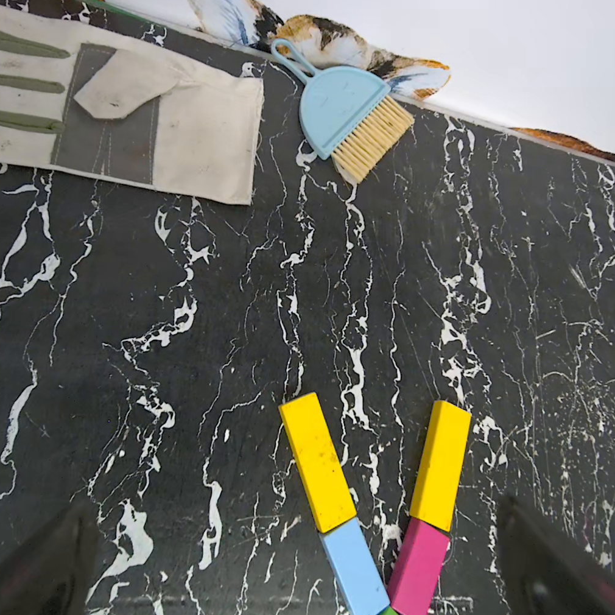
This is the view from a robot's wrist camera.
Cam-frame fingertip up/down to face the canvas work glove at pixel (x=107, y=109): up
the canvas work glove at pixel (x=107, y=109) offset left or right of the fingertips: left by 16 centimetres
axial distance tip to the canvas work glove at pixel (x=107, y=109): 31 centimetres
